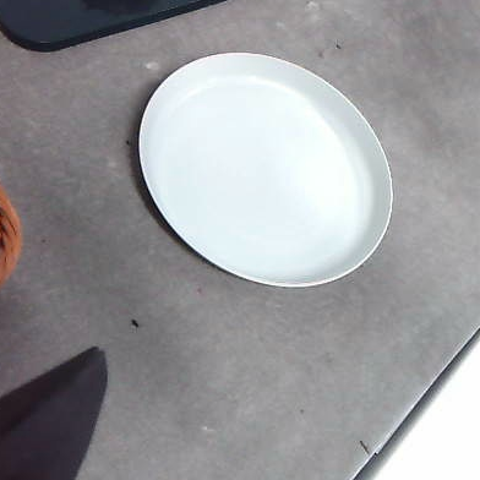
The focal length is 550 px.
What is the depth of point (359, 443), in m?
0.35
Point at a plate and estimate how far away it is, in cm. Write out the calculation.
Position in the image: (265, 169)
Endpoints: (170, 75), (359, 264)
Span in pixels = √((359 - 170)² + (264 - 75)²) = 267 px
Real span ≈ 18.6 cm
Depth = focal length · real span / span in pixels = 550 · 18.6 / 267 = 38.3 cm
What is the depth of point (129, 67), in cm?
39.4
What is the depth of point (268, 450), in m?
0.33
